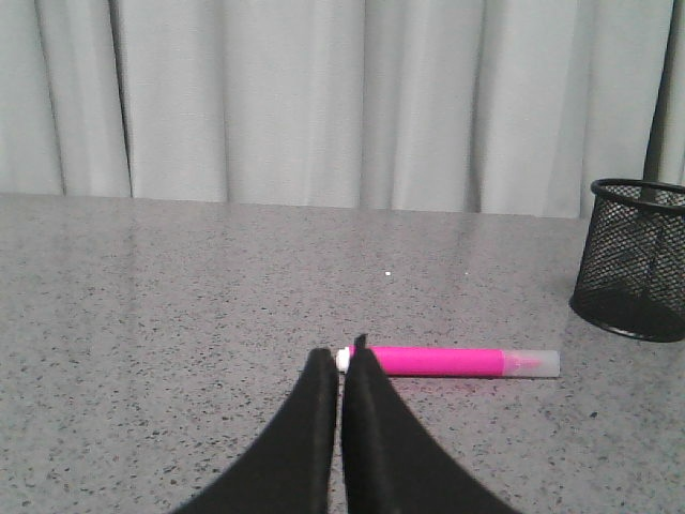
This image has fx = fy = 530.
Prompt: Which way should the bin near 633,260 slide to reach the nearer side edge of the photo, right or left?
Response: right

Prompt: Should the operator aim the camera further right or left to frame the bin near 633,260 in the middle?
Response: right

